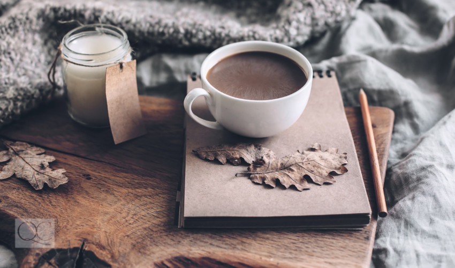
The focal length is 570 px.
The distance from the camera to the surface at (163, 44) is 624 mm.
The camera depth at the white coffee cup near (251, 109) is 473 mm.
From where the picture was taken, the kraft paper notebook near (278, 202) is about 458 mm away.
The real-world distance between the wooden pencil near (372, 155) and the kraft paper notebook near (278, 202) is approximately 108 mm.
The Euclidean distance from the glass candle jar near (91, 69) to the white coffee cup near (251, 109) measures 150 mm.
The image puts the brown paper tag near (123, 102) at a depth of 523 mm.
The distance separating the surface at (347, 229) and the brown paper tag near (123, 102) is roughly 228 mm.
